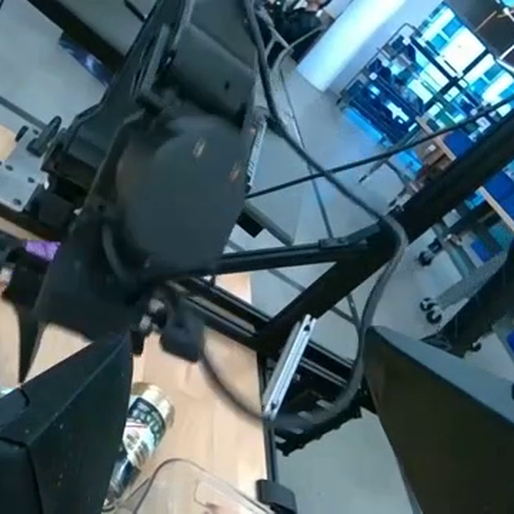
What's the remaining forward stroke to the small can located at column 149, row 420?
25.3 cm
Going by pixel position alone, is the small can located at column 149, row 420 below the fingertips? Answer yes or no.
Yes
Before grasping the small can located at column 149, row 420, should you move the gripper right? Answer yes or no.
No
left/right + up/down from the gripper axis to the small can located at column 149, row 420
6.0 cm left, 22.7 cm down
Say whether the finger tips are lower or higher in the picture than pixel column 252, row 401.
Higher
